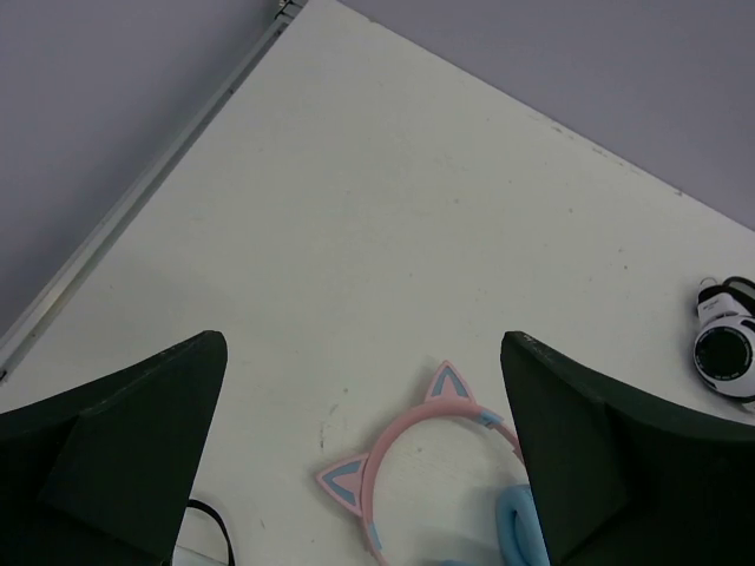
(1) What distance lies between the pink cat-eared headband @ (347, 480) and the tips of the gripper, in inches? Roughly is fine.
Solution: Roughly 12 in
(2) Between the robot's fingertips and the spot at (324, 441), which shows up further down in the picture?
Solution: The spot at (324, 441)
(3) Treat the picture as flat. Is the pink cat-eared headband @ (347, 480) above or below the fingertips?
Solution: Below
